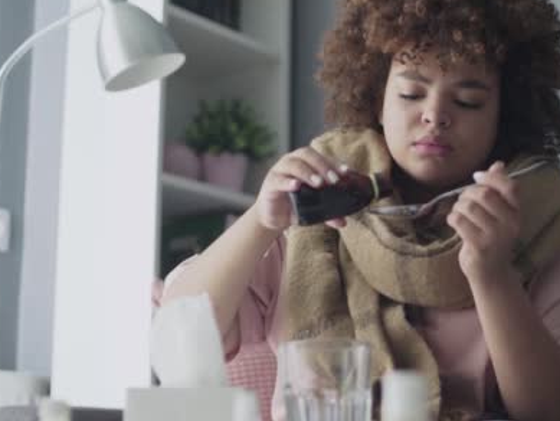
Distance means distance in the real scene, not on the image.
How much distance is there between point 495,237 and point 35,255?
1.58 m

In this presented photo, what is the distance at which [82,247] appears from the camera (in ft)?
7.51

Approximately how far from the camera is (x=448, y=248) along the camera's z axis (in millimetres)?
1213

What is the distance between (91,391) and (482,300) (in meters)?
1.38

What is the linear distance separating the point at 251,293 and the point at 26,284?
1206mm

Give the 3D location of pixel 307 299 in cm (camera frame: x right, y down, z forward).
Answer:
(3, 11, 119)

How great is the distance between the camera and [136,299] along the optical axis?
7.20ft

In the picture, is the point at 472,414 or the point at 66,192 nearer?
the point at 472,414

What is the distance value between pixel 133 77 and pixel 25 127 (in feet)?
3.93

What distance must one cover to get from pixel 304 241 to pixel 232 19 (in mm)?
1436

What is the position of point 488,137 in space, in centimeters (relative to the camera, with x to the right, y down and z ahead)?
(27, -9, 126)

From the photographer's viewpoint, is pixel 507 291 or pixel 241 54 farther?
pixel 241 54

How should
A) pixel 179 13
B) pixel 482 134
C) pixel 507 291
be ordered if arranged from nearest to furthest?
pixel 507 291 < pixel 482 134 < pixel 179 13

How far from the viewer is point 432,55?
1.25m

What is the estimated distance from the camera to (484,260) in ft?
3.28

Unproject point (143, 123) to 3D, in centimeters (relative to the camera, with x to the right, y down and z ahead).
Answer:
(-31, -20, 225)

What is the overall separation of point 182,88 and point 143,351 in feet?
2.55

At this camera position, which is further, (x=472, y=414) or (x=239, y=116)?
(x=239, y=116)

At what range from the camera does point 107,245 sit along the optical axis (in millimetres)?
2249

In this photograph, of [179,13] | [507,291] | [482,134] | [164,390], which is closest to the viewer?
[164,390]

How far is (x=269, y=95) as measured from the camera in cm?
257

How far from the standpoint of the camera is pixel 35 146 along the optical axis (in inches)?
95.2

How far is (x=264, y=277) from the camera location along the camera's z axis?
4.25 feet
